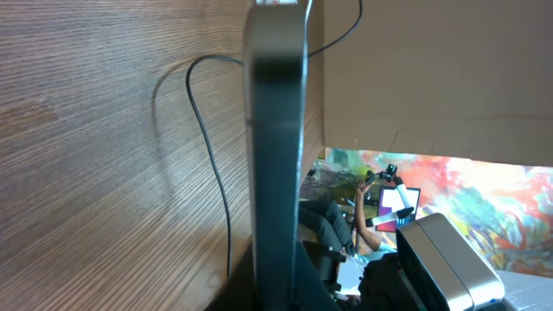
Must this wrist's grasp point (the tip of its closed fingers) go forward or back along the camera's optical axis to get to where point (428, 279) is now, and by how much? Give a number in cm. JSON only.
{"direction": "forward", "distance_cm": 2.7}

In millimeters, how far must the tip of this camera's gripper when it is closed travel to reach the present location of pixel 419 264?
73

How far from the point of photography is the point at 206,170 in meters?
0.376

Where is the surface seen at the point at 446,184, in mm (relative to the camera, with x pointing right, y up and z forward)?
(1345, -222, 2210)

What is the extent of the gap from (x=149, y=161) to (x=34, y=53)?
127 mm

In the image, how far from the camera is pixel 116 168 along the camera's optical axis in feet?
0.825

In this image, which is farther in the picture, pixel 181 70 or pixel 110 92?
pixel 181 70

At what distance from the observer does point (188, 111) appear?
1.082ft

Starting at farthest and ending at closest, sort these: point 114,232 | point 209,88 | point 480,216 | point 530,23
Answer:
1. point 480,216
2. point 530,23
3. point 209,88
4. point 114,232

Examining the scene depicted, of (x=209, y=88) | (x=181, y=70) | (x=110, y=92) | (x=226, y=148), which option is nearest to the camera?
(x=110, y=92)

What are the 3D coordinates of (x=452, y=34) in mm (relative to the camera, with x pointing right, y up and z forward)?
(443, 310, 701)

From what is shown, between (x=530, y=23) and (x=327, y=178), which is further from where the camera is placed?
(x=327, y=178)

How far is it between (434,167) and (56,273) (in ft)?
7.973

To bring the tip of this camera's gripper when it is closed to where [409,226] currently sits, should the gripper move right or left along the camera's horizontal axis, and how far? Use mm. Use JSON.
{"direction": "right", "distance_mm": 66}

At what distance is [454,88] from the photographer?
752 mm

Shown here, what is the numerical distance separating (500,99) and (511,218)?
6.481 feet

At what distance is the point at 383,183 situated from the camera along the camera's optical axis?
2303 millimetres

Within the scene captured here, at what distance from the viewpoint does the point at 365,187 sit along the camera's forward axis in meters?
2.270

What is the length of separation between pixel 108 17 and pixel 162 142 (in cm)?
12.3

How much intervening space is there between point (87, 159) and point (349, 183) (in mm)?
2352

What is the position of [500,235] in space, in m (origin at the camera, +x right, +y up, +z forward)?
(1.782, -0.629, 2.206)

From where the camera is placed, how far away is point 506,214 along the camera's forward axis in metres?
2.137

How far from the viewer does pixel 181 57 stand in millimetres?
308

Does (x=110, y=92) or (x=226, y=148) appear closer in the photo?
(x=110, y=92)

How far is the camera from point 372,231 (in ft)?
6.701

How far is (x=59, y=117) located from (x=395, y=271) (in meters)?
0.255

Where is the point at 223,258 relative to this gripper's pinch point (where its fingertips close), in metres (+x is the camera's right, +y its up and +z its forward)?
(-0.085, -0.130, 0.352)
